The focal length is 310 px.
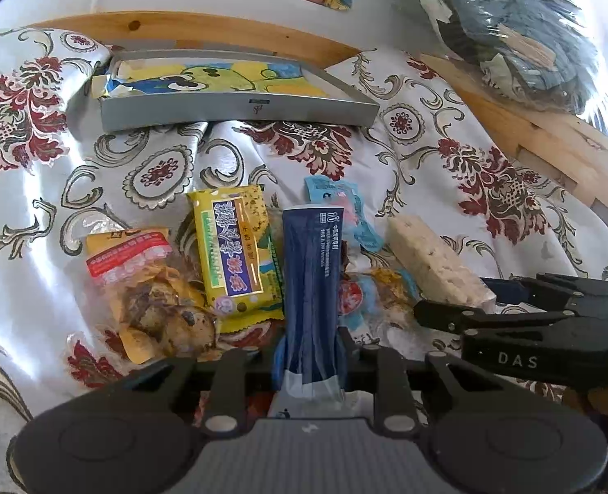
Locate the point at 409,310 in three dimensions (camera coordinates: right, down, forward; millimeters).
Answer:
(77, 46, 208)

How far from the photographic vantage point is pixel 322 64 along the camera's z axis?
547mm

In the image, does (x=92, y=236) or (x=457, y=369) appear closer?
(x=457, y=369)

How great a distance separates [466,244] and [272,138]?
0.231m

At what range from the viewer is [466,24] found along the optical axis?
40.8cm

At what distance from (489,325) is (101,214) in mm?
266

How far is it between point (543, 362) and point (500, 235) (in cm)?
25.0

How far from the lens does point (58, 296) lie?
139 millimetres

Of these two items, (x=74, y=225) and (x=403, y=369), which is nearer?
(x=403, y=369)

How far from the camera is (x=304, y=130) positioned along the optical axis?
337mm

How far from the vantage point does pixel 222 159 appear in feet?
0.850

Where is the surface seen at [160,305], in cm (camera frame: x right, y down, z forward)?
(-7.7, 3.0, 14.6)

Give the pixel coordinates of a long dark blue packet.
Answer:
(310, 272)

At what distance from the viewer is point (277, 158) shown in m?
0.298

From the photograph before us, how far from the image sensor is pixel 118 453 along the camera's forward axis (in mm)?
41

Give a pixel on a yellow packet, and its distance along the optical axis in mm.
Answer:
[235, 256], 196 mm

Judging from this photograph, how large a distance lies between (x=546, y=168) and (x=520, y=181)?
0.795 feet

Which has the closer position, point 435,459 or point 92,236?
point 435,459

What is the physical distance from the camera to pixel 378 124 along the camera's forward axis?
15.89 inches
